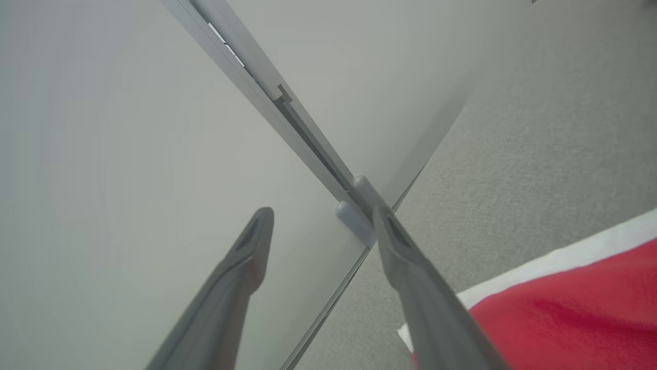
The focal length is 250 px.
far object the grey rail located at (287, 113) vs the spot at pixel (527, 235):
The grey rail located at (287, 113)
